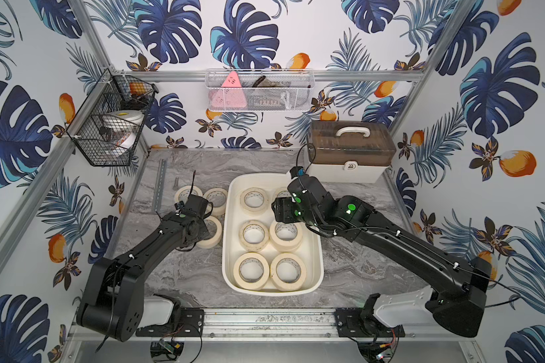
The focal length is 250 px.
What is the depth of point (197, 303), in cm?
80.0
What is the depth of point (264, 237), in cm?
90.7
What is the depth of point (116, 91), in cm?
95.6
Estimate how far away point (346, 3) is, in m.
0.776
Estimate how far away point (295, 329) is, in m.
0.751
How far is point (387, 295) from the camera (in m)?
0.642
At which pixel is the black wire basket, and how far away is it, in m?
(107, 126), 0.824 m
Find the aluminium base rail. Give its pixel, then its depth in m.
(239, 323), 0.768 m
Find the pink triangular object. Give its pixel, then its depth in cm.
(231, 95), 88.6 cm
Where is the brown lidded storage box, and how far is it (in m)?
(352, 152), 0.970 m
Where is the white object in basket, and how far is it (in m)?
(118, 126), 0.822 m
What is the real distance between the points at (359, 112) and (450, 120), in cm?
33.3
